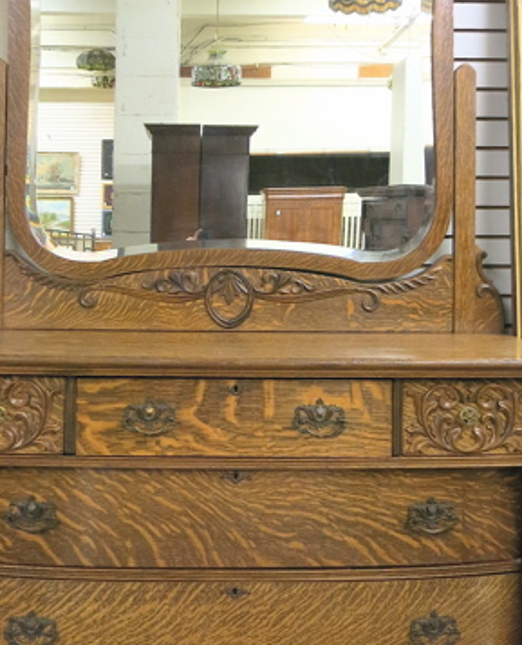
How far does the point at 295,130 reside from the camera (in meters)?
2.82

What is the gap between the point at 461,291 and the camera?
2880 mm

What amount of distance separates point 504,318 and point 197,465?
1.23 meters

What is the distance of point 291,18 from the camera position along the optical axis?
9.36 ft

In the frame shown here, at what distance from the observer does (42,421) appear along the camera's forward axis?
7.07 feet

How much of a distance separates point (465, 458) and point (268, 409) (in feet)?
1.50

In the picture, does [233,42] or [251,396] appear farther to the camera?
[233,42]

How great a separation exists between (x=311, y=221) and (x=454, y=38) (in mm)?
733

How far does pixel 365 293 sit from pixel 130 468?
1.00m

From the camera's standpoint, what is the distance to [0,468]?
219cm

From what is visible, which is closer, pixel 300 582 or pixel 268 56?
pixel 300 582

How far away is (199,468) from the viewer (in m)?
2.17

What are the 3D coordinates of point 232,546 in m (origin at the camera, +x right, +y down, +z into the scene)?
(-0.06, 0.50, 2.18)

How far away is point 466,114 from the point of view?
9.53 feet

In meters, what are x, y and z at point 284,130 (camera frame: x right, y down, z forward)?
(0.07, -0.54, 2.81)

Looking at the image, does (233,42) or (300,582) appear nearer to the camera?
(300,582)

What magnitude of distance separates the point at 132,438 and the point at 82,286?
80cm

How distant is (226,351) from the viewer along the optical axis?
2265 millimetres

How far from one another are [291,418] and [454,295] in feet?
2.98

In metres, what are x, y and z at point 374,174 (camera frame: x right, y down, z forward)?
(0.33, -0.42, 2.85)

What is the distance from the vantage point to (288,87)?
2822 millimetres
